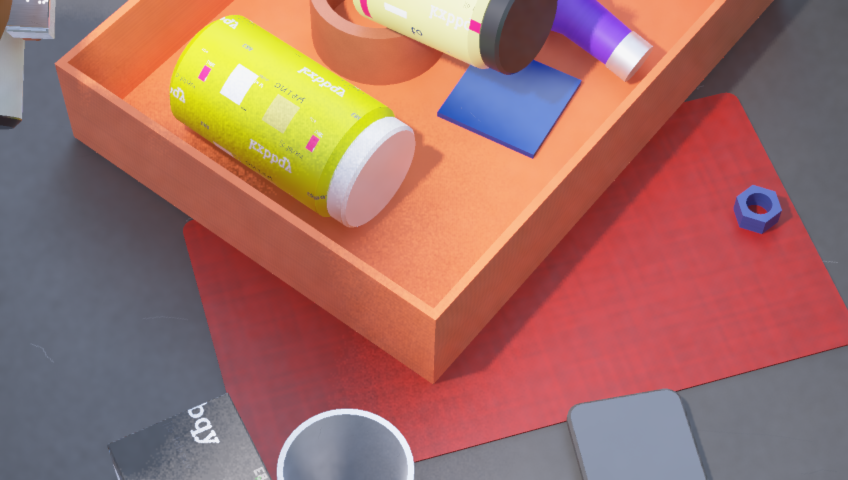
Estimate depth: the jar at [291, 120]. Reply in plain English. The range from the camera to the jar at [291, 120] is 40.2 inches.
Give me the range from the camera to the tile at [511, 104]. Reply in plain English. The depth of the tile at [511, 104] is 44.0 inches.
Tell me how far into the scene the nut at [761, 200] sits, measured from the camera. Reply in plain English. Judging by eye, the nut at [761, 200] is 42.5 inches from the camera.
